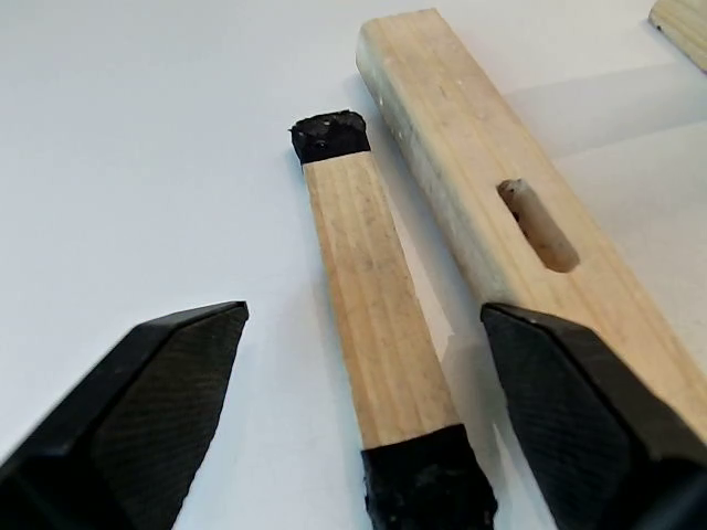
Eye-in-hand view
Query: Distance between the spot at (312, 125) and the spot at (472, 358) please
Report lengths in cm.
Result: 10.9 centimeters
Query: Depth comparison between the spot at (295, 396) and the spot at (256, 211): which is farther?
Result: the spot at (256, 211)
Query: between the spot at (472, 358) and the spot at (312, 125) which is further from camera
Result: the spot at (312, 125)
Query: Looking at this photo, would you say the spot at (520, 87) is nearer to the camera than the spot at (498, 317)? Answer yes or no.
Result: no
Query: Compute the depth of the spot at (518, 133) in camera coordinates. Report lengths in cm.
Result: 12.1 centimeters
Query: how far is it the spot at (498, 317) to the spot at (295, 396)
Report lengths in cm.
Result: 6.4 centimeters
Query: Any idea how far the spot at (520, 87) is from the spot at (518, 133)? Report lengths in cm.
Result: 6.3 centimeters
